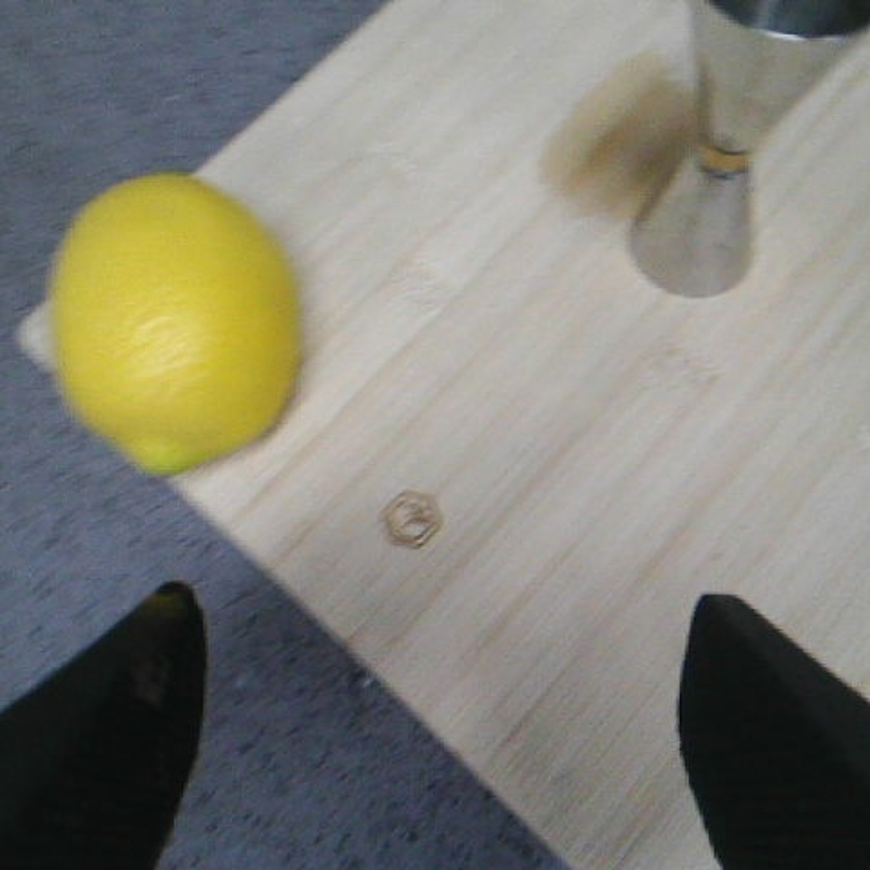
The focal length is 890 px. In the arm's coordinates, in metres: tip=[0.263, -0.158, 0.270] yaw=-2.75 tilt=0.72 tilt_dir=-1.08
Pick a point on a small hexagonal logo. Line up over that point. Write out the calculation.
Small hexagonal logo: pixel (408, 522)
Where the gripper would land: (473, 696)
Gap right in the picture ≈ -0.019 m
Gap up in the picture ≈ 0.048 m
Picture right, in the arm's axes = (cos(yaw), sin(yaw)) = (cos(-2.75), sin(-2.75)) = (-0.924, -0.382)
Picture up, in the arm's axes = (-sin(yaw), cos(yaw)) = (0.382, -0.924)
Move = gap right · picture right + gap up · picture up = -0.019 · (-0.924, -0.382) + 0.048 · (0.382, -0.924) = (0.036, -0.037) m
Goal = tip + move = (0.263, -0.158) + (0.036, -0.037) = (0.299, -0.195) m
Length of the move = √(0.036² + (-0.037)²) = 0.052 m
Lined up before the move (within 0.02 m)? 0.052 ≥ 0.02, so no
